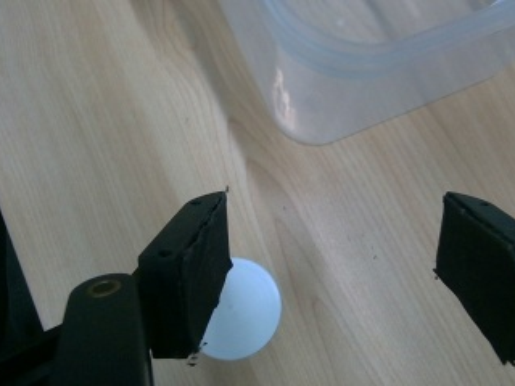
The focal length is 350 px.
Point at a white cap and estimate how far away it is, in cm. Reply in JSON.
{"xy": [245, 309], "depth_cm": 14.0}
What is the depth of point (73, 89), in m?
0.21
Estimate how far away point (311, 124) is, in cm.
20.7
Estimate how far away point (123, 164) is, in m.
0.20
